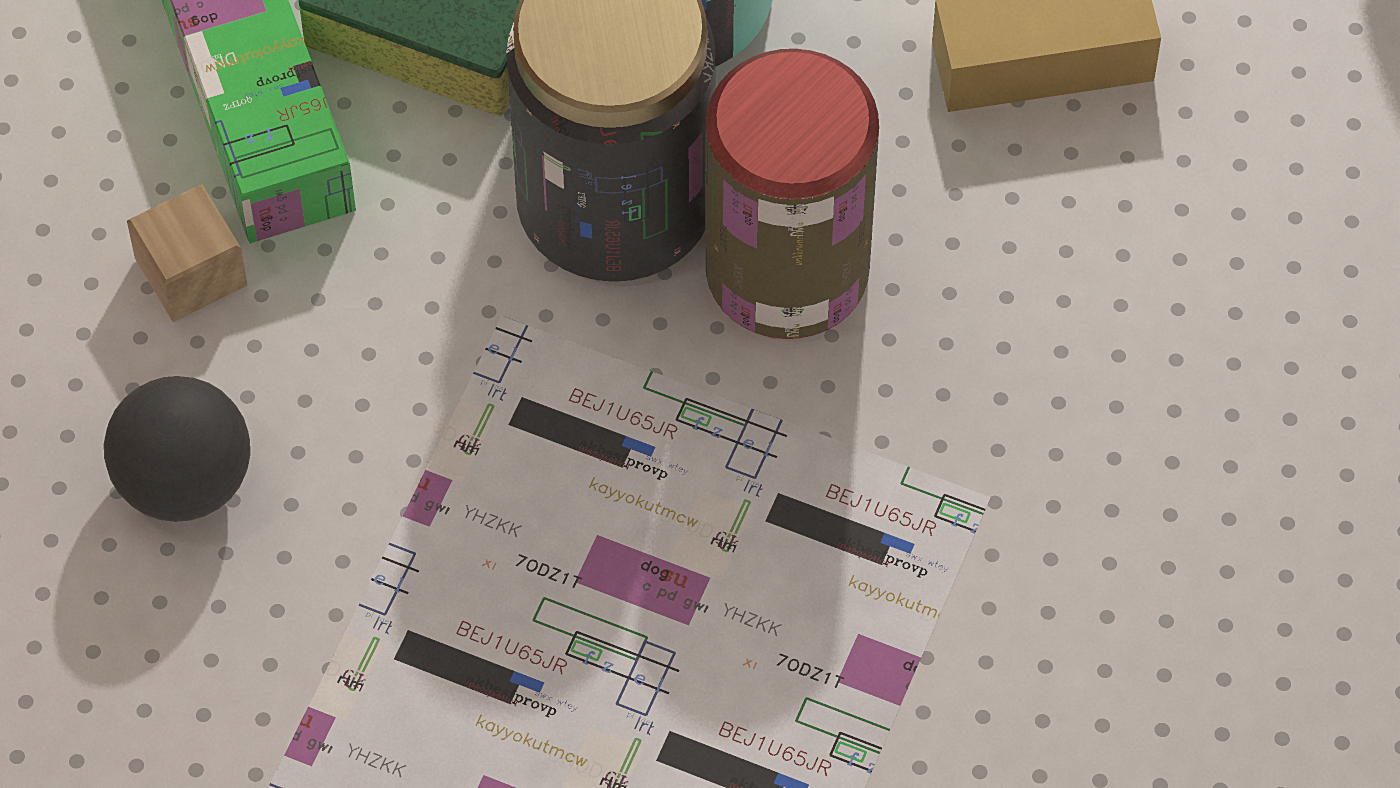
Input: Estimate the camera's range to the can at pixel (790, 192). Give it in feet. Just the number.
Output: 6
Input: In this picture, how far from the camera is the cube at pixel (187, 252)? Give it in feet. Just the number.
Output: 6
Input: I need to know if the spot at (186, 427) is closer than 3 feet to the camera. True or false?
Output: False.
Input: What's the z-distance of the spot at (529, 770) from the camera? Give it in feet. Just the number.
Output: 6
